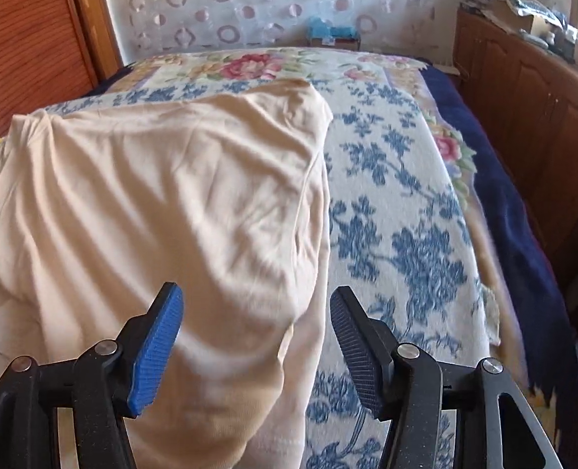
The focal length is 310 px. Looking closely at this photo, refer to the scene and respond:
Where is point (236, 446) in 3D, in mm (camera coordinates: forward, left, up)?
(94, 17, -81)

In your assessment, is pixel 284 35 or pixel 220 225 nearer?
pixel 220 225

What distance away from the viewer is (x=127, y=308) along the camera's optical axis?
0.471 ft

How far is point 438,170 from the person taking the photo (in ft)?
0.753

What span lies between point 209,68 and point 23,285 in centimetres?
119.0

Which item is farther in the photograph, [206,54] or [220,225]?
[206,54]

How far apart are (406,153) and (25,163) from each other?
16.01 inches

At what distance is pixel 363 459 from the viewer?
0.108 metres

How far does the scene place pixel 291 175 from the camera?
199 mm

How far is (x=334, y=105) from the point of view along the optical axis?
1.004 feet

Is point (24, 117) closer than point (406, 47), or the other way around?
point (24, 117)

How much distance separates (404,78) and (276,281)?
1.137 m

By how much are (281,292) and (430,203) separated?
13.6 centimetres

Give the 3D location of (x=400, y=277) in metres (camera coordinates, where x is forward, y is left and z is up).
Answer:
(0.170, -0.065, -0.026)

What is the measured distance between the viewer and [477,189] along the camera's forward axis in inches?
23.20

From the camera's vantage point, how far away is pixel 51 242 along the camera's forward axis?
179 mm

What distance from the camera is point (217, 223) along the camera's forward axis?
175 millimetres
